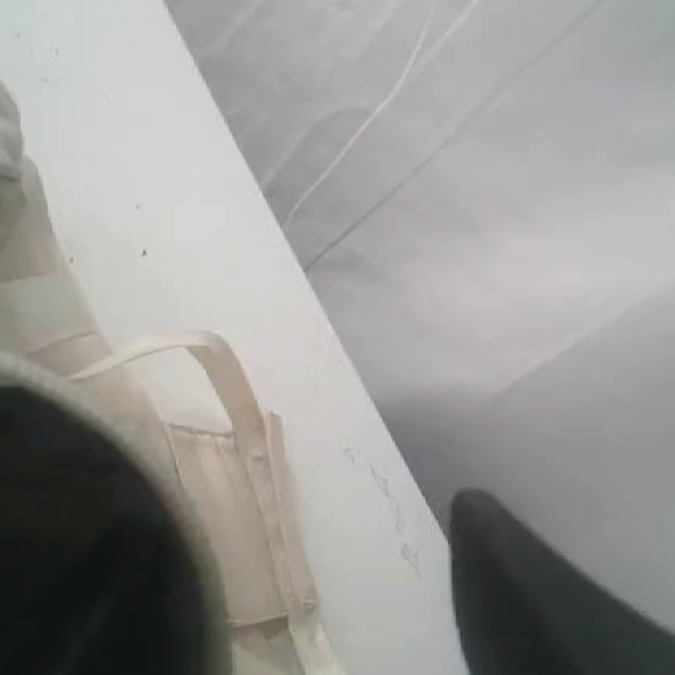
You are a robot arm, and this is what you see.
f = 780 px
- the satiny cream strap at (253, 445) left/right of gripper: left
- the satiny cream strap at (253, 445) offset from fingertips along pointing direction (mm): 296
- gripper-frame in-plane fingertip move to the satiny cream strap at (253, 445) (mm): left by 24 and down by 133
